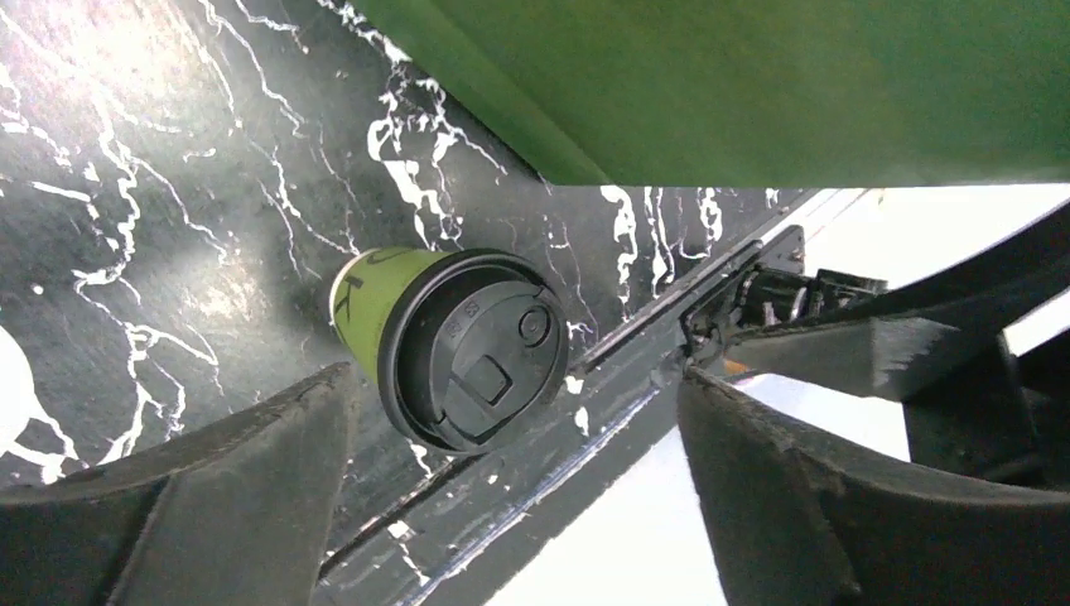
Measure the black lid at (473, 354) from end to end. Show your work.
Physical size ≈ 8.0 cm
Edge pixels: (473, 250), (473, 452)
Size in the image = 452 - 250 = 202 px
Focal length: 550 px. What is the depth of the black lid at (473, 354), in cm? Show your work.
Depth = focal length · physical size / size in the image = 550 · 8.0 / 202 = 21.8 cm
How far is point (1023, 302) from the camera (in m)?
0.173
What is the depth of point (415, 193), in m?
0.310
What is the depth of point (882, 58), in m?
0.132
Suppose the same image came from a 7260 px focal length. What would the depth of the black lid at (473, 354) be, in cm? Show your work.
Depth = focal length · physical size / size in the image = 7260 · 8.0 / 202 = 287.5 cm
